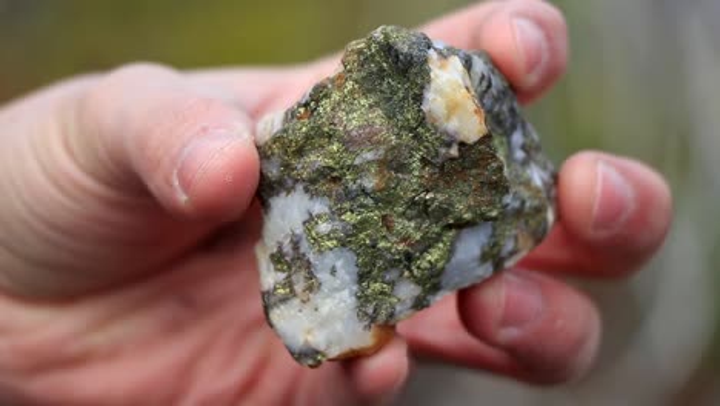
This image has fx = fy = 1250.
camera range to the mineral specimen seen at (393, 193):
23cm
the mineral specimen seen at (393, 193) physical width:
5cm
